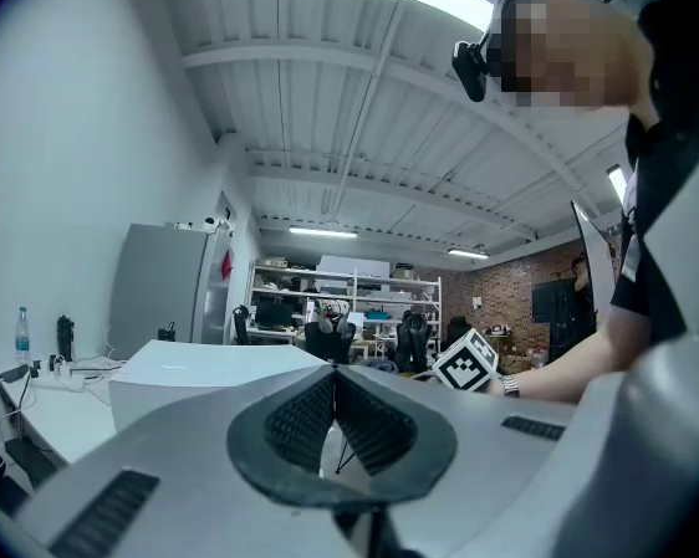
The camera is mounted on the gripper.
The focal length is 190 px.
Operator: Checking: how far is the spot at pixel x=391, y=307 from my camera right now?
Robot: 437.7 centimetres
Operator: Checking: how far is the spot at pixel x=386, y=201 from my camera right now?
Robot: 290.4 centimetres
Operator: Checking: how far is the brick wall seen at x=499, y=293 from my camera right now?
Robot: 391.7 centimetres
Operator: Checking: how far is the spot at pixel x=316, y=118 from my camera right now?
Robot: 147.9 centimetres
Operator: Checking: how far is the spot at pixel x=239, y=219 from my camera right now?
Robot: 196.5 centimetres
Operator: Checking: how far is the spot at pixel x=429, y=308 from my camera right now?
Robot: 432.7 centimetres
